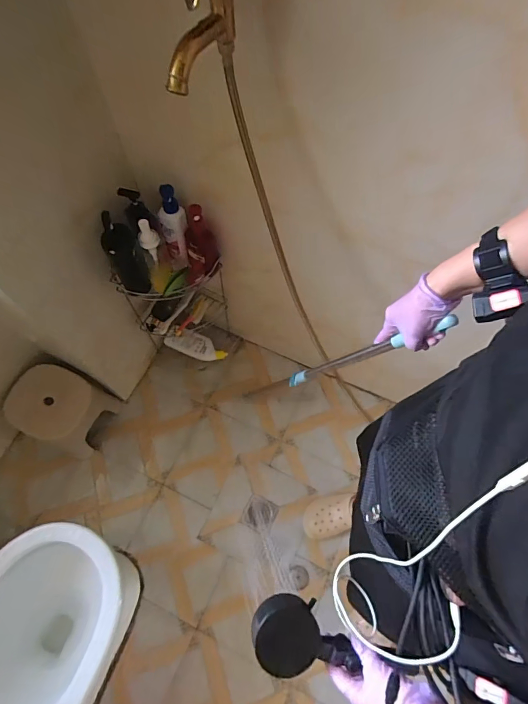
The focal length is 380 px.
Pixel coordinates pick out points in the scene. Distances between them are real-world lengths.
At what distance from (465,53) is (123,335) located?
1127mm

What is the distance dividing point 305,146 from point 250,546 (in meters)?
1.102

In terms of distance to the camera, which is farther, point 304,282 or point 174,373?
point 174,373

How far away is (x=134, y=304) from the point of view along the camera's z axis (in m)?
1.158

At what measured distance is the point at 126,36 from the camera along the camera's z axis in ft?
2.106

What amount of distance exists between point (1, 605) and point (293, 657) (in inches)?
31.11

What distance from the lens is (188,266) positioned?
1.008 metres

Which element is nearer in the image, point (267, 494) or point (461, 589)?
point (461, 589)

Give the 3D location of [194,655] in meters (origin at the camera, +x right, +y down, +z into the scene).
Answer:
(-0.197, 0.855, 1.074)

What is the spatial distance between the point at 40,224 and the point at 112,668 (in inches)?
47.04

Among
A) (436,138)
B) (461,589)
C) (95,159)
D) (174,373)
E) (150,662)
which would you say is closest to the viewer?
(461,589)

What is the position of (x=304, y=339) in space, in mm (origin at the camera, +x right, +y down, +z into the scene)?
(128, -40, 1210)

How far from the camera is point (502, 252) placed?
425 mm

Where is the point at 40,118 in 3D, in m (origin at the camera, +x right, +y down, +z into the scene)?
(-0.443, -0.464, 0.756)

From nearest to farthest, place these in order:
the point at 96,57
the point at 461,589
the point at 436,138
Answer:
the point at 461,589 → the point at 436,138 → the point at 96,57

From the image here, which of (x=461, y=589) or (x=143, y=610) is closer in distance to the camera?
(x=461, y=589)

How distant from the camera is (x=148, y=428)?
133.1 cm

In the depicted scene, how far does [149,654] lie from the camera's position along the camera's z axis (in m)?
1.073

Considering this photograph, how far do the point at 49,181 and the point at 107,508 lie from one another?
95.3 centimetres

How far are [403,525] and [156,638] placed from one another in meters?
1.082

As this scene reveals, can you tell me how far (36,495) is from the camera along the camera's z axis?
1212 mm

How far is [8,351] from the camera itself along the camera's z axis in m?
1.104

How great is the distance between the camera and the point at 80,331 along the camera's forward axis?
1.181 meters
